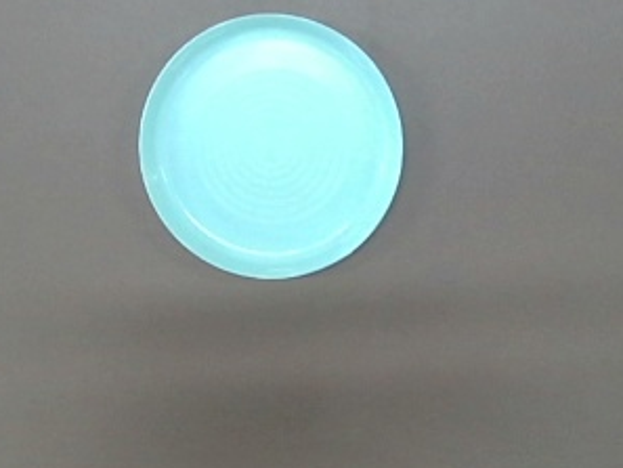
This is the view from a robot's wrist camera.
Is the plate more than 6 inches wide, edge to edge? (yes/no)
yes
